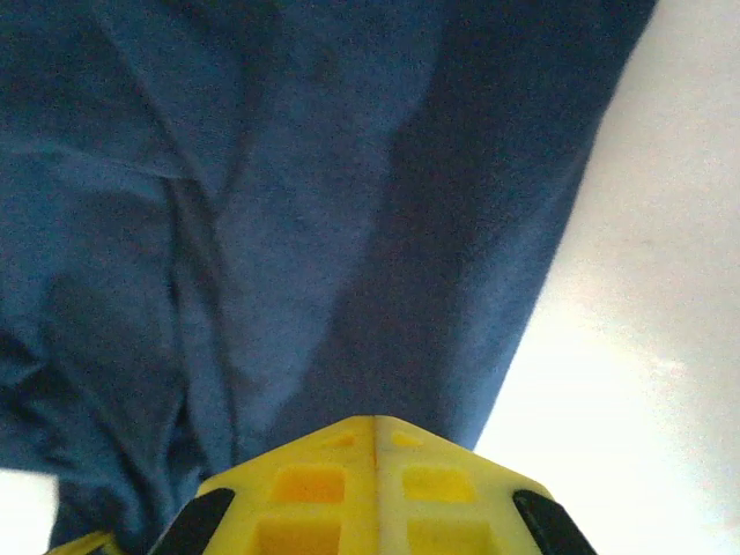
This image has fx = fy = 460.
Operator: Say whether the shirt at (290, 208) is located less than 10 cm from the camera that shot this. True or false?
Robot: false
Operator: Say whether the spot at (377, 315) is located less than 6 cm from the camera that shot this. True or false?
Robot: false
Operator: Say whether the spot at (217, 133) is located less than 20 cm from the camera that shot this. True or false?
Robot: true
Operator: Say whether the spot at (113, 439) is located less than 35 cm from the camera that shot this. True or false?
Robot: true
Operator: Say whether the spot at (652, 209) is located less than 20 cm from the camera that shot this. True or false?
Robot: true
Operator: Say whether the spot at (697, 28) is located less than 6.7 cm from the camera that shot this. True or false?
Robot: false
